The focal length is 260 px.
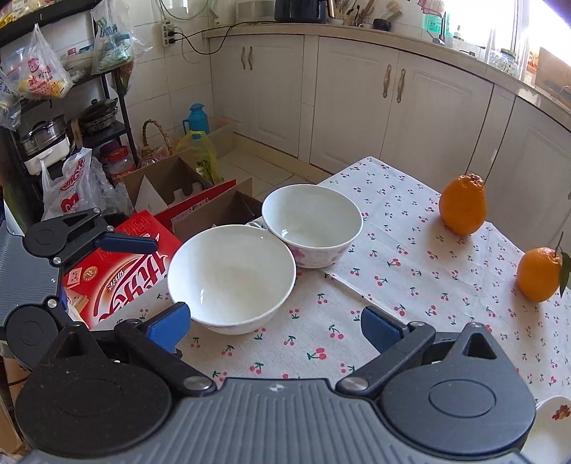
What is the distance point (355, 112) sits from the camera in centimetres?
101.6

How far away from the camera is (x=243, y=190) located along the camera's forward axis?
791 mm

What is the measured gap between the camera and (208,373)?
211 mm

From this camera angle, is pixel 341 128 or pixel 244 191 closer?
pixel 244 191

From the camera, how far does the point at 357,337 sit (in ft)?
0.78

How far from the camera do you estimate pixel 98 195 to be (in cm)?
89.7

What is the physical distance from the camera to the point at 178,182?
1.00m

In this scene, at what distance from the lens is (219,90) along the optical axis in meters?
1.54

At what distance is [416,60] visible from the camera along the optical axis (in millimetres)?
689

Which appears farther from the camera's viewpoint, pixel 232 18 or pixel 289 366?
pixel 232 18

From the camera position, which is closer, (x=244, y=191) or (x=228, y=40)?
(x=244, y=191)

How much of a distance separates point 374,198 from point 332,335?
24.2cm

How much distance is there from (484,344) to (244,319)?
21.4 cm

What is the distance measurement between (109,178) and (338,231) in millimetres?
1294

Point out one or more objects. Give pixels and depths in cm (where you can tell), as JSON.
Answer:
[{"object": "red carton", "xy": [121, 271], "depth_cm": 45.3}, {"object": "fruit-print dish", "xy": [554, 410]}]

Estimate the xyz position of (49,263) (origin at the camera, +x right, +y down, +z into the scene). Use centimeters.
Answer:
(-17.2, 1.4, 14.7)

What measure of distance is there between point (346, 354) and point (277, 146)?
56.38 inches

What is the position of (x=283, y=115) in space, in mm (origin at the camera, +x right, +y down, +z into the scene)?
(36, -697, 1315)
